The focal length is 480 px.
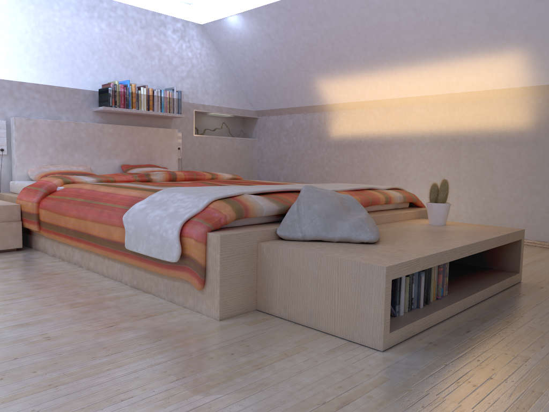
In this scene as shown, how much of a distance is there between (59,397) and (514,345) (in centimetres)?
155

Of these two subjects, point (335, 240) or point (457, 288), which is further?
point (457, 288)

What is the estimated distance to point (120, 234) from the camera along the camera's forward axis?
7.97ft

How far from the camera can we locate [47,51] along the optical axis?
4.26 meters

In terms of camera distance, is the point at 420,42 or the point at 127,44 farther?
the point at 127,44

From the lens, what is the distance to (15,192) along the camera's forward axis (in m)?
3.91

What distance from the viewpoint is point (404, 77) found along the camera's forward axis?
176 inches

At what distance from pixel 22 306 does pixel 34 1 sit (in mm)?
3180

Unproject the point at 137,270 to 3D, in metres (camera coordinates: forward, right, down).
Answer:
(2.41, -0.69, 0.32)

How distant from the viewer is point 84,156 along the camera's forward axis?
448 centimetres

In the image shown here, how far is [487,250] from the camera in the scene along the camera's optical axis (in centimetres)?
282

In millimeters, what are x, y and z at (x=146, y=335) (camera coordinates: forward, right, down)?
(1786, -480, 486)

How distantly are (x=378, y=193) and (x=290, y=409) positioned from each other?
195 centimetres

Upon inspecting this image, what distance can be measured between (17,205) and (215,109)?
2829 mm

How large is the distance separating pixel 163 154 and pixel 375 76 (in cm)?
233

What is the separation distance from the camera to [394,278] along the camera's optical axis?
5.55ft

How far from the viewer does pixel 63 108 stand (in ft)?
14.4

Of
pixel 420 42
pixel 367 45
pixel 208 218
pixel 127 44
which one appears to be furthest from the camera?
pixel 127 44

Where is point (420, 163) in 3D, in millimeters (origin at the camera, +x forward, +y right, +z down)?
(4633, 1418, -415)

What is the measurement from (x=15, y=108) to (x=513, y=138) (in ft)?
14.0

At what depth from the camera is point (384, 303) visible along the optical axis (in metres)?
1.66

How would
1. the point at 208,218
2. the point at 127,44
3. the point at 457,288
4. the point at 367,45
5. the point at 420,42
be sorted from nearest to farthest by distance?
the point at 208,218 → the point at 457,288 → the point at 420,42 → the point at 367,45 → the point at 127,44

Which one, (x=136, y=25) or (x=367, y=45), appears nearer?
(x=367, y=45)
